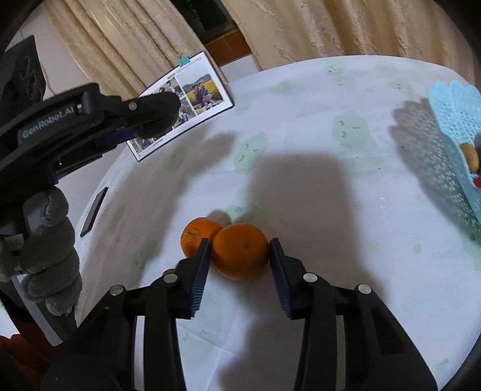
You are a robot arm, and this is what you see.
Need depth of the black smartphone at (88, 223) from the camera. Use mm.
376 millimeters

